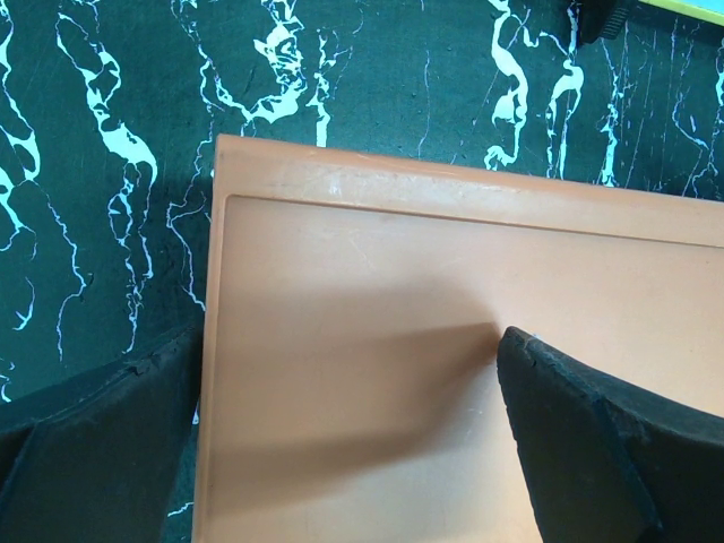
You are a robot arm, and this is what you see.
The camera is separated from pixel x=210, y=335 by 12.8 cm.
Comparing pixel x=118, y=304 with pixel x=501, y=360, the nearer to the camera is pixel x=501, y=360.
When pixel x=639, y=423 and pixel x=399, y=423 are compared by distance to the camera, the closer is pixel x=639, y=423.
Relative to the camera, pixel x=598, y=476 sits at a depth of 9.0 cm.
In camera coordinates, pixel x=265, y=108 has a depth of 26.3 cm.
